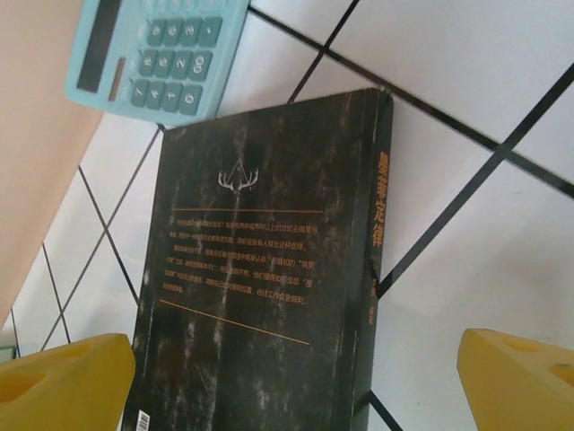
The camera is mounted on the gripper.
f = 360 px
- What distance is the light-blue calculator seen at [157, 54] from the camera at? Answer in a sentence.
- Measured from the camera, the light-blue calculator seen at [157, 54] is 9.5 inches away.
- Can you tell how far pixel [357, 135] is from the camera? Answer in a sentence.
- The picture puts pixel [357, 135] at a depth of 5.6 inches.
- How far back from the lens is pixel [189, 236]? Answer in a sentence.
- The z-distance from the camera to pixel [189, 236] is 7.7 inches.
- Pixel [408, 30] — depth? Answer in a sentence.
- Pixel [408, 30] has a depth from the camera of 6.0 inches.
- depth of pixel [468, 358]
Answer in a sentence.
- The camera sees pixel [468, 358] at a depth of 3.5 inches.
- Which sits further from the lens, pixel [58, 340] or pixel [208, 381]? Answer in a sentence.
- Checking pixel [208, 381] against pixel [58, 340], the farther from the camera turns out to be pixel [58, 340].
